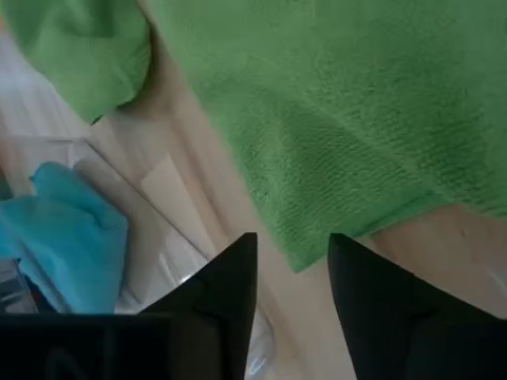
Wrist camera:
Q: In the wrist camera image, what side-to-side and up-down translation aligns the tool tip with the green fabric at (81,38)? I need it in cm.
A: left 12.0 cm, up 7.2 cm
Q: How far forward is the sky blue towel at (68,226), measured from the fingertips along where the gripper points? I need it in cm.
A: about 11.1 cm
Q: how much to nudge the hand left or right for the sky blue towel
I need it in cm.
A: left 14.6 cm
Q: What's the approach distance from the fingertips to the green fabric at (81,38)? I need it in cm.
A: about 11.9 cm
